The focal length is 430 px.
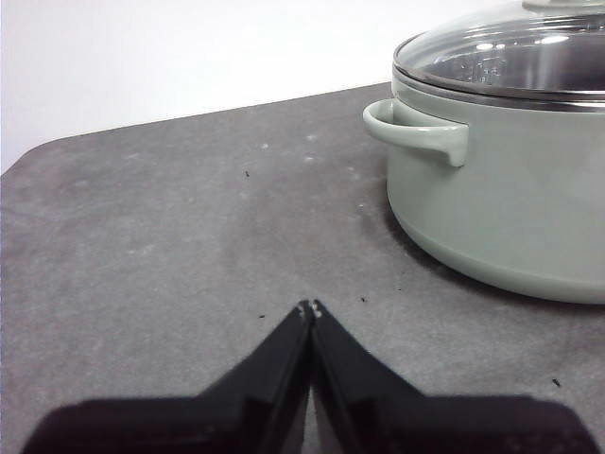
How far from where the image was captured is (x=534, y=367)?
24.7 cm

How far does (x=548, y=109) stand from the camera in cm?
20.8

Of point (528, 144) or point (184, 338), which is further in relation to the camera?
point (184, 338)

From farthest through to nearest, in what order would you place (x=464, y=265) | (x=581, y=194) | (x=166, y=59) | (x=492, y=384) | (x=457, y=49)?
1. (x=166, y=59)
2. (x=457, y=49)
3. (x=464, y=265)
4. (x=492, y=384)
5. (x=581, y=194)

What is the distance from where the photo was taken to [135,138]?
676 mm

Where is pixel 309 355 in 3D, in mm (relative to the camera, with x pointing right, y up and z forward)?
(0, -34, 115)

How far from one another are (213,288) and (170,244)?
8.7 cm

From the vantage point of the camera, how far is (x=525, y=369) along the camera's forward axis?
246 millimetres

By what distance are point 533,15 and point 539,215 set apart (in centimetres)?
23.0

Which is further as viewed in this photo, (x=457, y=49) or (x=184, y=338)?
(x=457, y=49)

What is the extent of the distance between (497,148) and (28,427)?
31.3cm

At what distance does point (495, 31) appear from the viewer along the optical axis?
1.215ft

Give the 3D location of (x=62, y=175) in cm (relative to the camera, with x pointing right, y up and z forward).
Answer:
(-33.4, 7.1, 58.6)

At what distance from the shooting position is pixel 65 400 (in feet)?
0.88

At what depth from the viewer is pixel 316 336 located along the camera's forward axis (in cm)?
10.6

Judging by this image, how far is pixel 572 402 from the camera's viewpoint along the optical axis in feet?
0.74

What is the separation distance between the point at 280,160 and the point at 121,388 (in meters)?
0.33
